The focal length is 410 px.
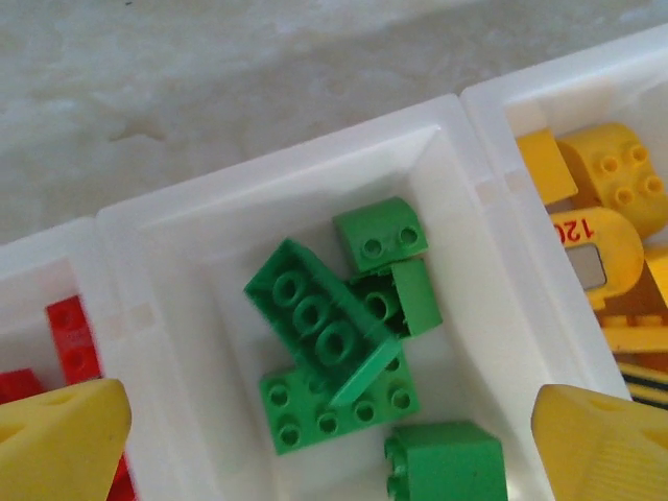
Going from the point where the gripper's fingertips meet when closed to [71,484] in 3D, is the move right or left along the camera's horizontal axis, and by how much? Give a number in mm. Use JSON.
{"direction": "left", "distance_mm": 49}

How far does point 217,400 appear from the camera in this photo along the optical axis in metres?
0.147

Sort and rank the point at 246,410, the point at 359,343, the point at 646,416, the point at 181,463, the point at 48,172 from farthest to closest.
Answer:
the point at 48,172
the point at 246,410
the point at 359,343
the point at 181,463
the point at 646,416

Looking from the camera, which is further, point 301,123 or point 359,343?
point 301,123

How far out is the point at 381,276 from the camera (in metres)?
0.176

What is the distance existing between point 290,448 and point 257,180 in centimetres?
11.0

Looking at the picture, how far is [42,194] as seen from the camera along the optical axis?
0.665ft

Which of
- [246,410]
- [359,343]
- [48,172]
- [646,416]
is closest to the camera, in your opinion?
[646,416]

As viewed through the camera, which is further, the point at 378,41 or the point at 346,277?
the point at 378,41

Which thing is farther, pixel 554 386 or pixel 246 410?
pixel 246 410

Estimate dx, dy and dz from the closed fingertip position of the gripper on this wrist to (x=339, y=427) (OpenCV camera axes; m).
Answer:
(0.004, 0.038, 0.076)

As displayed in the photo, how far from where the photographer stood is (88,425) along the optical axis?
80 mm

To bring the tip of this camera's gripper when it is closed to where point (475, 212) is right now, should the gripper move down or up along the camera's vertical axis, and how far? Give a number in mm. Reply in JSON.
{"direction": "up", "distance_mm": 47}

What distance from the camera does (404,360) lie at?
176 mm

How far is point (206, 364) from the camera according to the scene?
0.490 ft

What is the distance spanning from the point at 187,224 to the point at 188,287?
35 millimetres

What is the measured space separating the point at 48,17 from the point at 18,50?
0.024 metres

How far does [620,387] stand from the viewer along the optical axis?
121 mm

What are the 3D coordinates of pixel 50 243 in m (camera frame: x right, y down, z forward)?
(-0.083, -0.003, 0.122)

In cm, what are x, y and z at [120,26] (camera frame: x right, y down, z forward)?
(-11.1, -12.2, 21.7)

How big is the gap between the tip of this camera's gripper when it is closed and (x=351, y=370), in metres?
0.054

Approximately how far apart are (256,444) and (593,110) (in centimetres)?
20.5

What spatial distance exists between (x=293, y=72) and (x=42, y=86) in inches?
5.15

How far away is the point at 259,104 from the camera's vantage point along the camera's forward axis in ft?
0.701

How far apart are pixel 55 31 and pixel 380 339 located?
9.10 inches

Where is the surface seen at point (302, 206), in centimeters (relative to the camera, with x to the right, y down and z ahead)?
(-0.9, -1.8, 15.5)

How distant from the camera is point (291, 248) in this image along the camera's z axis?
6.63 inches
